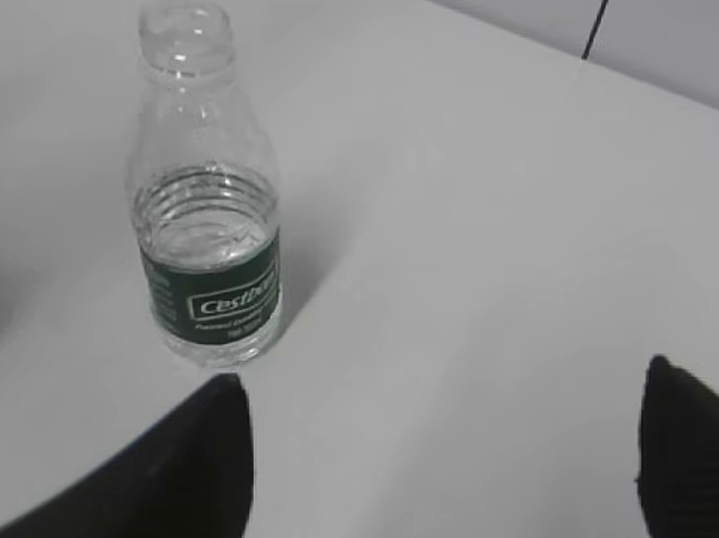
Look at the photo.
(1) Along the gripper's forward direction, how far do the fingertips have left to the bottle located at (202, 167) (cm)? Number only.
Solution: 15.8
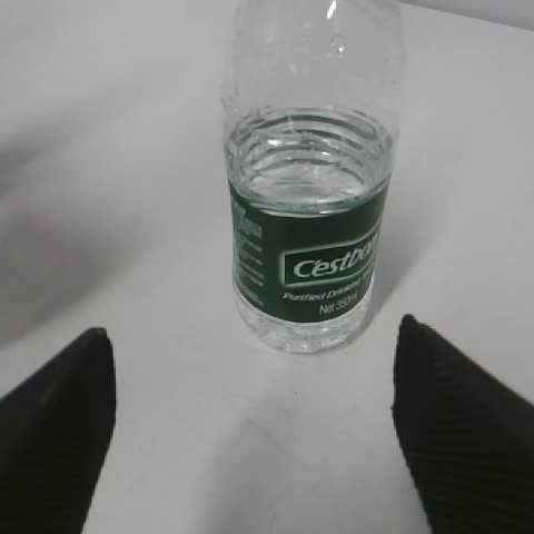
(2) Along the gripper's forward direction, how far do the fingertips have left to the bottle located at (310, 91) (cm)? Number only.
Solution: 29.3
